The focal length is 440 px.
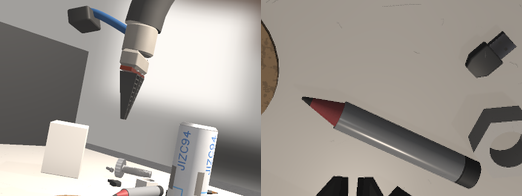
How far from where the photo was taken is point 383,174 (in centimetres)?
30.5

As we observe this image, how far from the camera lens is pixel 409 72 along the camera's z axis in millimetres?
275

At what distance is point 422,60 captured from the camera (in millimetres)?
272

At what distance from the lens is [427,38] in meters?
0.266

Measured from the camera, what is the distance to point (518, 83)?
0.278 metres

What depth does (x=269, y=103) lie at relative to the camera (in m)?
0.279

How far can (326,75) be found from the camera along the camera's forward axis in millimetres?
275
